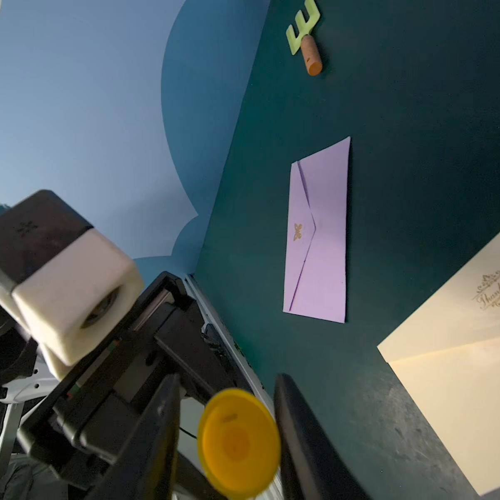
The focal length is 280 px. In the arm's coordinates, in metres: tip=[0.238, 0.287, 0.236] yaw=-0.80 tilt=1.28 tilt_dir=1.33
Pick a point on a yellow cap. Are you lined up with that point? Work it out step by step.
Yellow cap: pixel (237, 431)
Going straight down, the gripper lands at: (234, 395)
Error right in the picture ~ 0.003 m
Error up in the picture ~ -0.010 m
Picture right, in the arm's axes = (cos(yaw), sin(yaw)) = (cos(-0.80), sin(-0.80)) = (0.697, -0.717)
Picture up, in the arm's axes = (-sin(yaw), cos(yaw)) = (0.717, 0.697)
Move = error right * picture right + error up * picture up = 0.003 * (0.697, -0.717) + (-0.010) * (0.717, 0.697) = (-0.005, -0.009) m
Target = tip + move = (0.238, 0.287) + (-0.005, -0.009) = (0.233, 0.278) m
Length of the move = sqrt((-0.005)**2 + (-0.009)**2) = 0.010 m
Lined up (within 0.02 m)? 0.010 < 0.02, so yes
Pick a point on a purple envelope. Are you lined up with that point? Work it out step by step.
Purple envelope: pixel (315, 290)
Going straight down, the gripper lands at: (234, 395)
Error right in the picture ~ -0.160 m, after correcting for the viewing angle (in raw pixels, the point is right of the landing spot)
Error up in the picture ~ 0.111 m
Picture right, in the arm's axes = (cos(yaw), sin(yaw)) = (cos(-0.80), sin(-0.80)) = (0.697, -0.717)
Picture up, in the arm's axes = (-sin(yaw), cos(yaw)) = (0.717, 0.697)
Move = error right * picture right + error up * picture up = -0.160 * (0.697, -0.717) + 0.111 * (0.717, 0.697) = (-0.032, 0.192) m
Target = tip + move = (0.238, 0.287) + (-0.032, 0.192) = (0.206, 0.479) m
Length of the move = sqrt((-0.032)**2 + 0.192**2) = 0.195 m
Lined up (within 0.02 m)? 0.195 >= 0.02, so no
